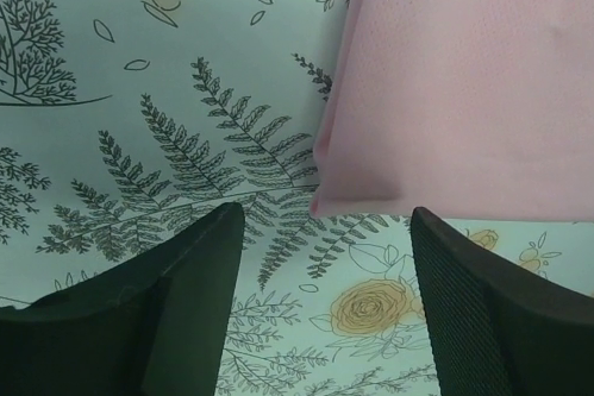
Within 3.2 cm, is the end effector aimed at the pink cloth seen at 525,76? no
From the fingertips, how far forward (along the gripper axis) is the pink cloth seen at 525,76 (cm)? 3.8 cm
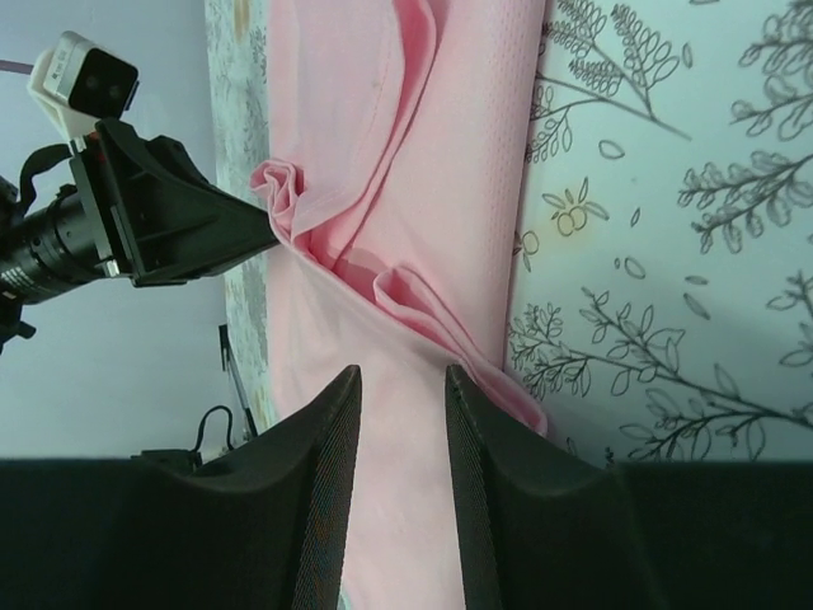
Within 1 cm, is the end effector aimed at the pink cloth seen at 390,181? no
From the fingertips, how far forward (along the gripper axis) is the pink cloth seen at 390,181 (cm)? 6.1 cm
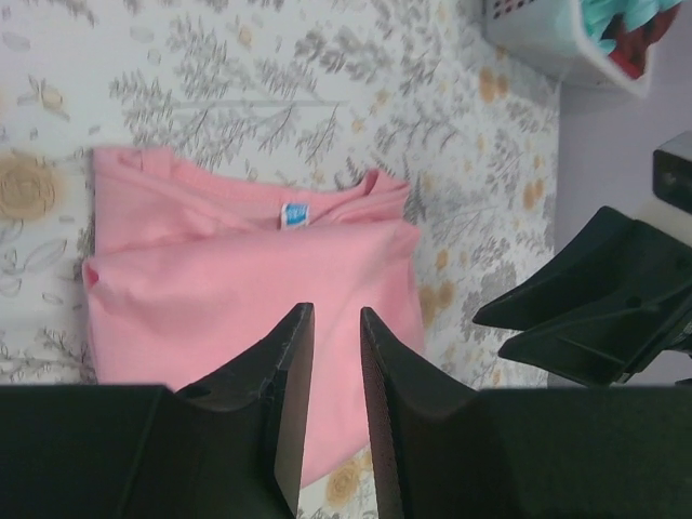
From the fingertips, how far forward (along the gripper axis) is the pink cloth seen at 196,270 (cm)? 5.6 cm
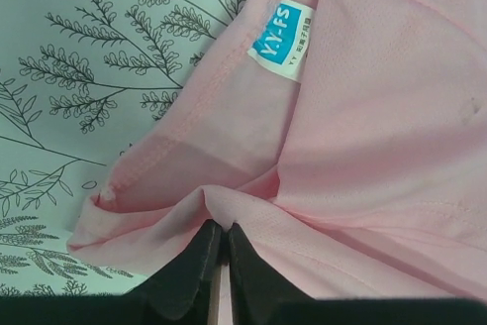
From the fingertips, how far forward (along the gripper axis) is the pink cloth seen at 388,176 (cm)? 3.3 cm
